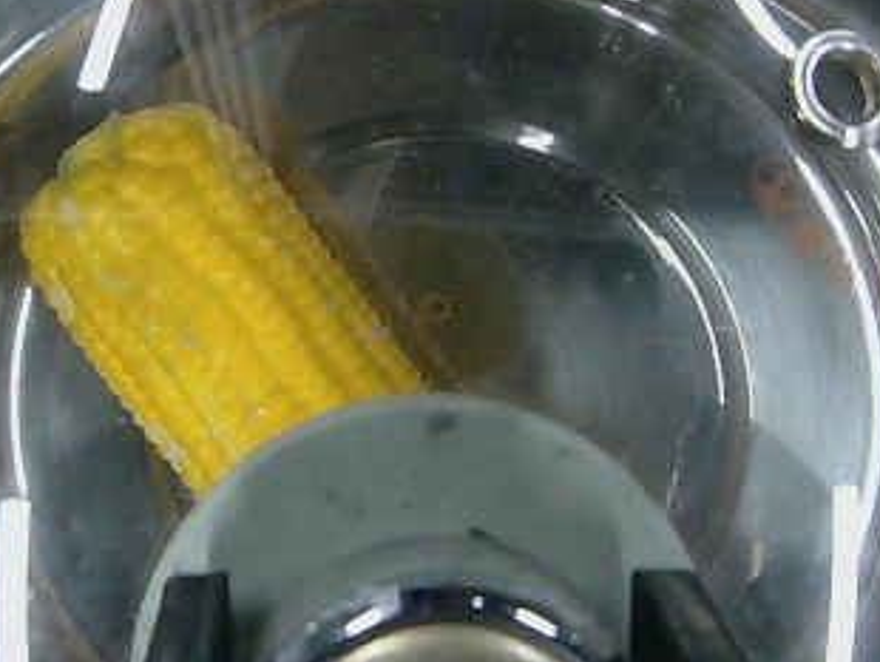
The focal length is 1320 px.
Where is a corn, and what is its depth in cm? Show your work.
Pixel: (191, 279)
Endpoints: (101, 374), (306, 222)
Size in pixels = sqrt((306 - 101)**2 + (374 - 222)**2) = 255 px
True size ~ 4.8 cm
Distance from the camera = focal length * true size / size in pixels = 1320 * 4.8 / 255 = 24.8 cm
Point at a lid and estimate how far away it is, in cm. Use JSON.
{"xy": [733, 169], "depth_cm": 25.0}
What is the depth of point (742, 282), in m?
0.260
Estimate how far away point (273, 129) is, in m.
0.254
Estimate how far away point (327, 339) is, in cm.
24.7
